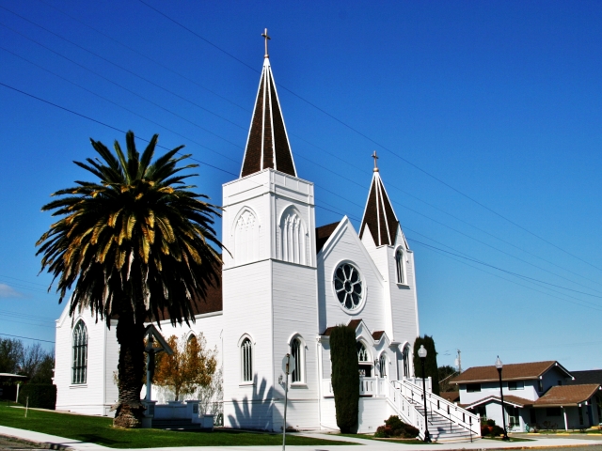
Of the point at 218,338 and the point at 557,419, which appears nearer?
the point at 218,338

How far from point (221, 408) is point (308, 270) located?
901 cm

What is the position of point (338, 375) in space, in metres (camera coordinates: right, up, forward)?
(1.94, -7.83, 34.69)

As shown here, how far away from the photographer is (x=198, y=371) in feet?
123

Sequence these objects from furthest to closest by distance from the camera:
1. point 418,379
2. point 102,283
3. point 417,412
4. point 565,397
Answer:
point 565,397 → point 418,379 → point 417,412 → point 102,283

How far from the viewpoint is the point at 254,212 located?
36.8 metres

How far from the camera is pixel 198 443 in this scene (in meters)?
22.1

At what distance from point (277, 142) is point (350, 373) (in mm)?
13968

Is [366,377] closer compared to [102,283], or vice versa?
[102,283]

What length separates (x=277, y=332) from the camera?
34281 mm

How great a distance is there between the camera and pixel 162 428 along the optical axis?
94.6ft

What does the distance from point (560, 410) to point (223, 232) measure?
3180 centimetres

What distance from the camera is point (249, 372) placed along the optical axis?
1372 inches

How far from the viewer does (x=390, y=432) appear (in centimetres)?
3269

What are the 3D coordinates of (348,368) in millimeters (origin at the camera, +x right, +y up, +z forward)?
(2477, -7481, 34656)

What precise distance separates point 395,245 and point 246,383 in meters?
15.8

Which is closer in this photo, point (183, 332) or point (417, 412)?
point (417, 412)

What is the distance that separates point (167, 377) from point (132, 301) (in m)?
13.0

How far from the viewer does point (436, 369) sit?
42.2 meters

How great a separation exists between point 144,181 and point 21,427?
10.1 m

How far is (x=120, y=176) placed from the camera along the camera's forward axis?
87.2 feet

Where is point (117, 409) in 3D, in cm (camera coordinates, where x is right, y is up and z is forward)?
(-722, -722, 2608)

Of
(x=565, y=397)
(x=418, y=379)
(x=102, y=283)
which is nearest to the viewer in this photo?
(x=102, y=283)
